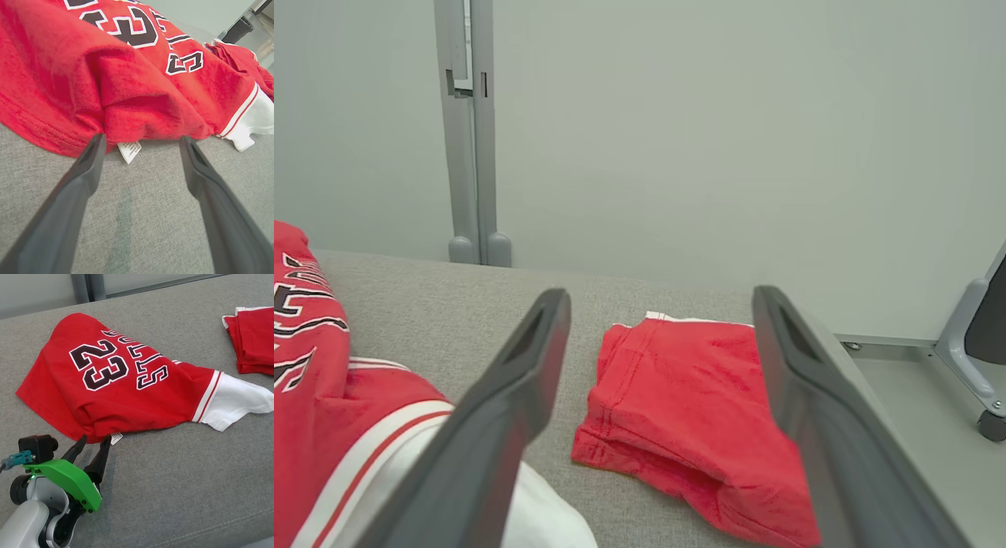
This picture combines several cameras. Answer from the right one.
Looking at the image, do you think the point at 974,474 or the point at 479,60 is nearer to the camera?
the point at 479,60

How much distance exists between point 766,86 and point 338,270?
0.595 meters

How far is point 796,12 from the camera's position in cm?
62.3

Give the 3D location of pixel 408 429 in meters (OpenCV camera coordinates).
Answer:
(-0.102, 0.070, 0.206)

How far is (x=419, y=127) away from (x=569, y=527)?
2.118ft

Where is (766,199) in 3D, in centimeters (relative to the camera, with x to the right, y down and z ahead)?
(21.4, -12.6, 77.2)

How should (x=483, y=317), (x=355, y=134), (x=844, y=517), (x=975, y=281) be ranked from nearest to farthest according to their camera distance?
1. (x=844, y=517)
2. (x=483, y=317)
3. (x=355, y=134)
4. (x=975, y=281)

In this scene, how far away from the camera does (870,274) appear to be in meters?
0.871

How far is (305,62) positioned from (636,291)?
1.870 feet

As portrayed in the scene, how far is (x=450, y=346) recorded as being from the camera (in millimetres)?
344

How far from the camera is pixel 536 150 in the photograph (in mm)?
709

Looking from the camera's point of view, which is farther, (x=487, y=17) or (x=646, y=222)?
(x=646, y=222)

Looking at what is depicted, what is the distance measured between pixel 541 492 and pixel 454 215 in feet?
2.062

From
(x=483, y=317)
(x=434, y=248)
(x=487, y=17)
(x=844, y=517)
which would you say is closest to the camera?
(x=844, y=517)

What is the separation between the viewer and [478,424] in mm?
72

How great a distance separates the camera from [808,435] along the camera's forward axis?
7.6 cm

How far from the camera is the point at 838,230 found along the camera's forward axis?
81.4 centimetres

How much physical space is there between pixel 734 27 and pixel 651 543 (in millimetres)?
632

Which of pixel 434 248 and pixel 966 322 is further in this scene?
pixel 966 322

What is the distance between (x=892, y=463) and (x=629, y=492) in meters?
0.226

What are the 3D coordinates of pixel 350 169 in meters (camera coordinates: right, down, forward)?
(-0.440, -0.159, 0.697)

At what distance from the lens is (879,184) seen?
770 millimetres

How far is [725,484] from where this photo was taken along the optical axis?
24.1 centimetres
